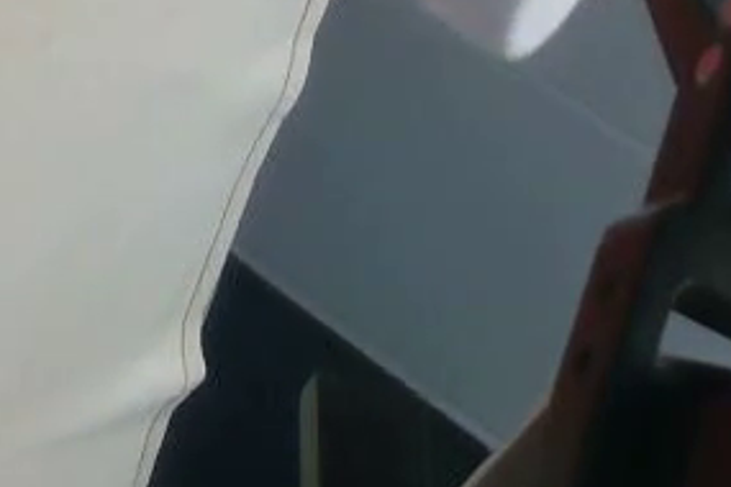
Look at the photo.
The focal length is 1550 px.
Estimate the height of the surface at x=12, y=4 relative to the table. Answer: 0.0 cm
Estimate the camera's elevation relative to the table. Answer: 30.3 cm
